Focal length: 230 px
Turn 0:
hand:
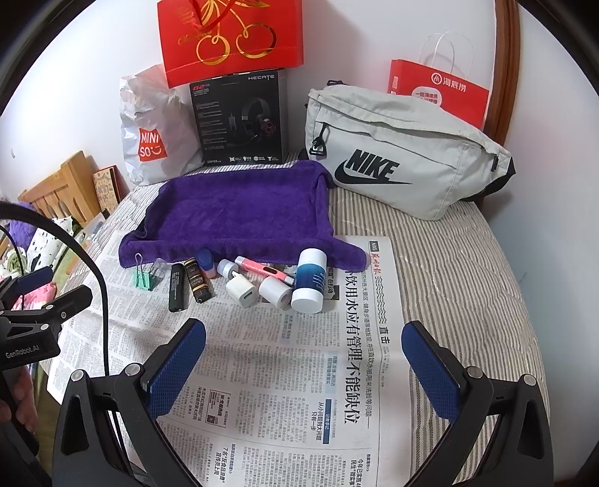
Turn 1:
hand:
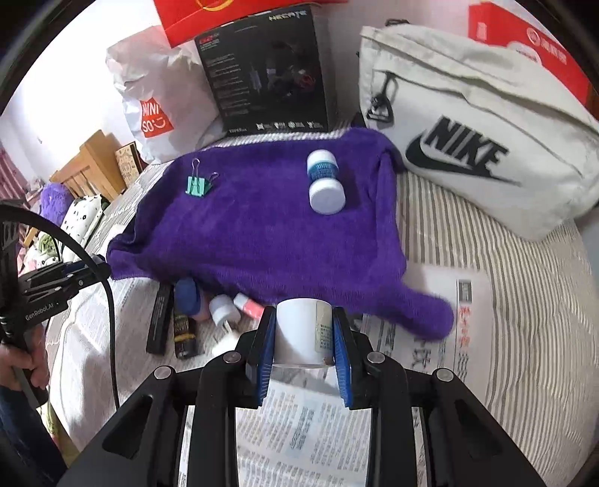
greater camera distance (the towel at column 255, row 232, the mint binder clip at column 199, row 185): mint binder clip
